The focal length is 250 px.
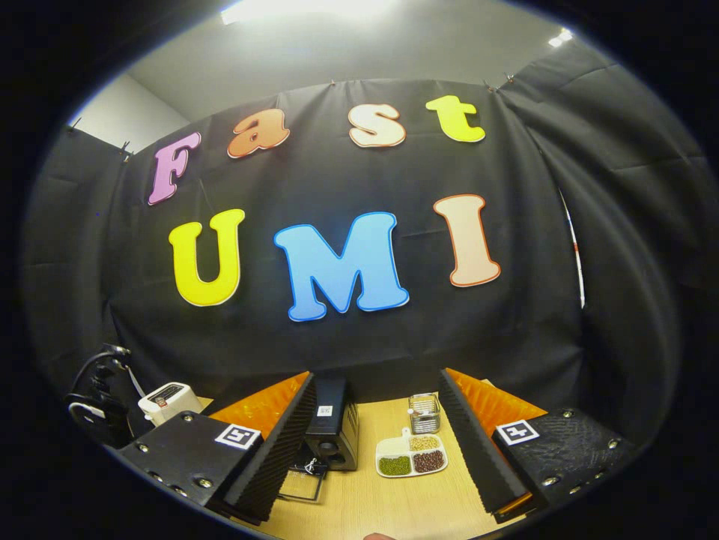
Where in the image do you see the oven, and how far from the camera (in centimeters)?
(330, 424), 36.2 centimeters

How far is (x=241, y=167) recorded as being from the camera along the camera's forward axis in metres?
0.665

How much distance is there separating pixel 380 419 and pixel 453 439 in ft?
0.744

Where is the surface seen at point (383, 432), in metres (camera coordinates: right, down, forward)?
(0.057, 0.487, 0.497)

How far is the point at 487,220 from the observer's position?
675 mm

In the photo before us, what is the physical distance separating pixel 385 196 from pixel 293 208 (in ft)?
0.898

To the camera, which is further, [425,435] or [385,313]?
[385,313]

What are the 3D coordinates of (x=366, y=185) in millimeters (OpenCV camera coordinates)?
(19, -286, 679)

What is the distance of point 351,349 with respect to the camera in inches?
26.19

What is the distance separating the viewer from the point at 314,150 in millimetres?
679

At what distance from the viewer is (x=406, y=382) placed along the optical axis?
0.662 metres

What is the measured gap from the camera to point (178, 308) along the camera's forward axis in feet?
2.128

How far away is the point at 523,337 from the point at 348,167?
0.858 meters

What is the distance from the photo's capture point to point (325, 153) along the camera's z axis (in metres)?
0.680

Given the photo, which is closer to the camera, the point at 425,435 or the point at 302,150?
the point at 425,435

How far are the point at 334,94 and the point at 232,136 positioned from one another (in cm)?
43.1

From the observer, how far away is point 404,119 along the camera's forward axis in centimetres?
70.1
